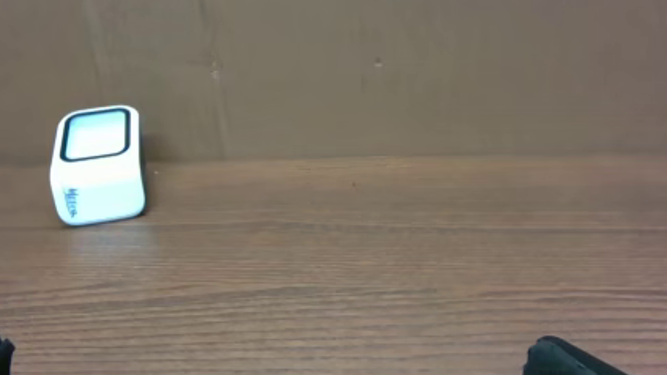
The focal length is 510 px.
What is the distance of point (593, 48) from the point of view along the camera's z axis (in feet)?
1.863

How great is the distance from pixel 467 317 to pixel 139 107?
46.3cm

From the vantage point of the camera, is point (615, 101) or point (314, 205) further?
point (615, 101)

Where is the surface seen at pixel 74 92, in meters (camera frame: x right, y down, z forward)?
(-0.331, -0.122, 0.620)

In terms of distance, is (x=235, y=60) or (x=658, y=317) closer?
(x=658, y=317)

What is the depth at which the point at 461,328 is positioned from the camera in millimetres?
369

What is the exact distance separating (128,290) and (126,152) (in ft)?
0.535

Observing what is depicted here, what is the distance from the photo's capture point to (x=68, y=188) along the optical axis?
1.594ft

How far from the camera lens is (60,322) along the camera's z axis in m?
0.378

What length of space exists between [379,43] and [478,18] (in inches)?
4.21

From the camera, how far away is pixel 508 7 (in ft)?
1.814

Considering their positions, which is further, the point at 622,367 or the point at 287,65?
the point at 287,65

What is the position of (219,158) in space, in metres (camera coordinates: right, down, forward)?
(-0.148, -0.038, 0.652)

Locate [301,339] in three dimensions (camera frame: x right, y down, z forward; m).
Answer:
(-0.023, 0.106, 0.361)

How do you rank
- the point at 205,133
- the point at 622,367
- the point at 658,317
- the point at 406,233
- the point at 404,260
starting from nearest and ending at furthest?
the point at 622,367 → the point at 658,317 → the point at 404,260 → the point at 406,233 → the point at 205,133

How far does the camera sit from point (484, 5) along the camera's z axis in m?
0.553

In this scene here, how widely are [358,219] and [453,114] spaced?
0.635ft

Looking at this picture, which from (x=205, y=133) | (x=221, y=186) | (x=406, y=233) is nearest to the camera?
(x=406, y=233)

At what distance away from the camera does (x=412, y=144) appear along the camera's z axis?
0.628 m

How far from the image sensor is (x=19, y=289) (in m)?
0.414

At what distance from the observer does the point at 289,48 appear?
1.912 feet

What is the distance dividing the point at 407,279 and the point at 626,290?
0.519ft

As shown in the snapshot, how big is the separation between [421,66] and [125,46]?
0.351m
